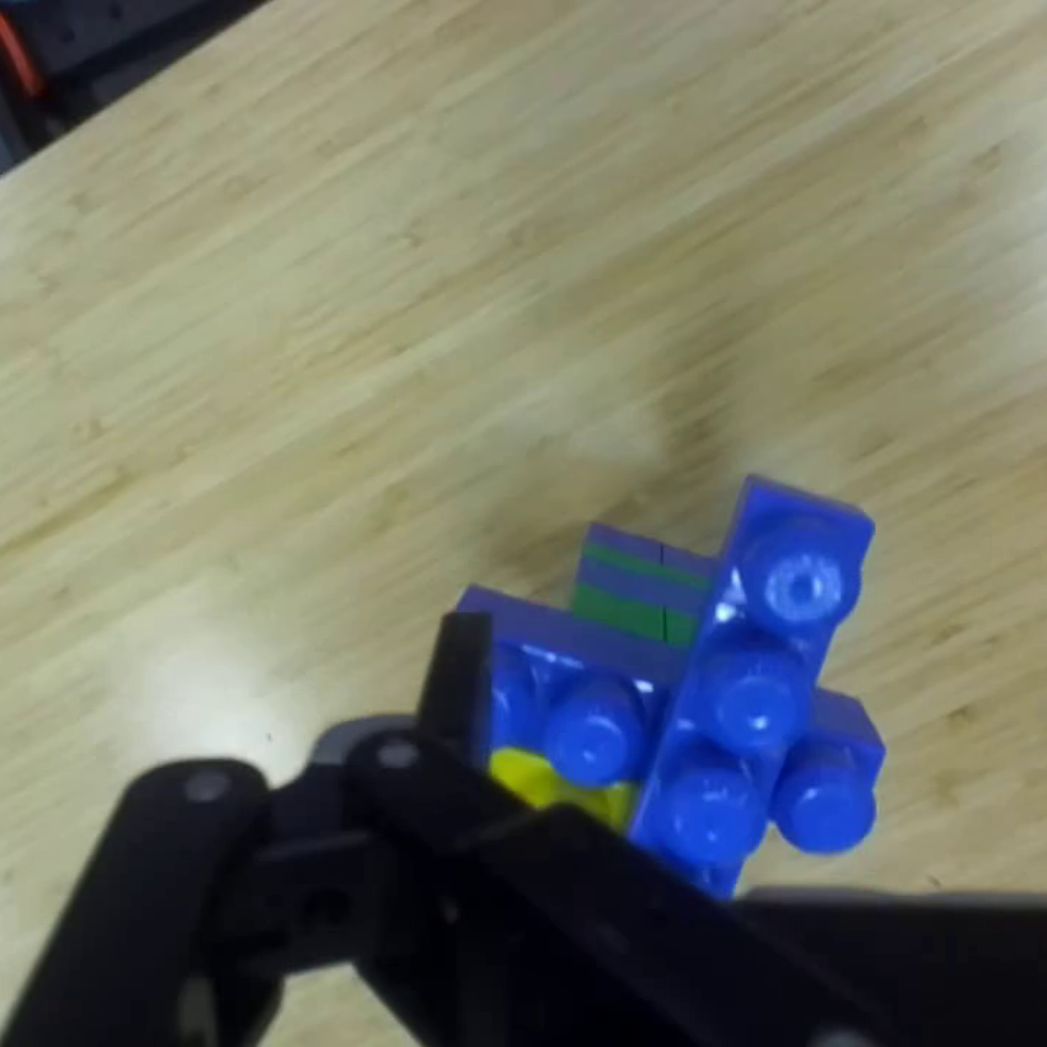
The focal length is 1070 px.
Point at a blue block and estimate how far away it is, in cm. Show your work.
Position in the image: (586, 678)
Edges: (535, 752), (574, 618)
Size in the image = sqrt((574 - 535)**2 + (752 - 618)**2) = 140 px
Real size ~ 4.0 cm
Depth = focal length * real size / size in the image = 1070 * 4.0 / 140 = 30.6 cm
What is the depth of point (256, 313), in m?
0.442
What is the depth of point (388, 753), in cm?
11.3
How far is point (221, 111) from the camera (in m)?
0.426
